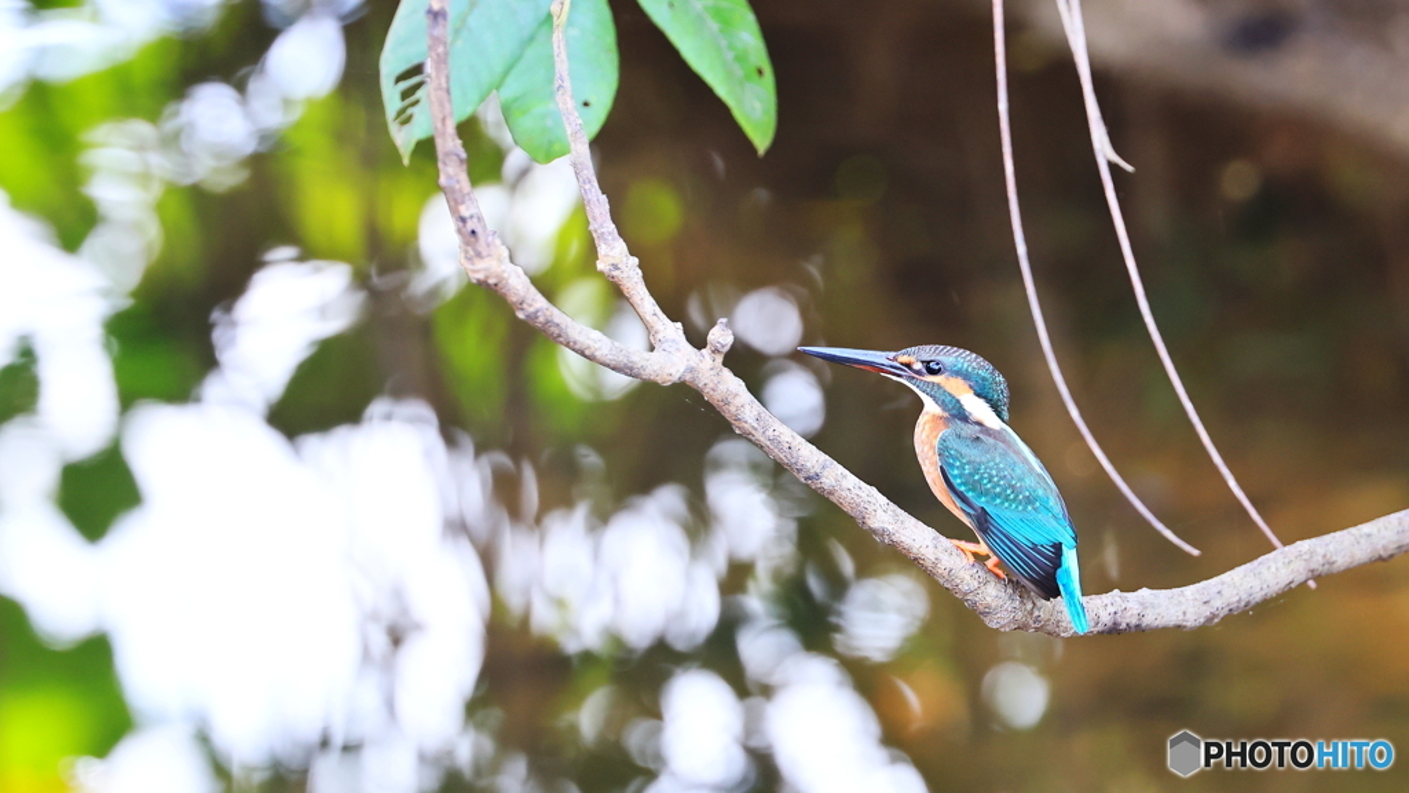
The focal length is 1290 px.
How far into the scene is the kingfisher, counting from the camera in cm?
Its depth is about 53.2 centimetres.
Find the distance between pixel (688,366) and the camera. Measure in cm.
Depth: 42.6 centimetres.
dist pixel (992,427) to the kingfisher at (983,466) in cm?
Looks like 2.8 centimetres.
distance from camera to pixel (681,17) in cm?
54.6 centimetres.
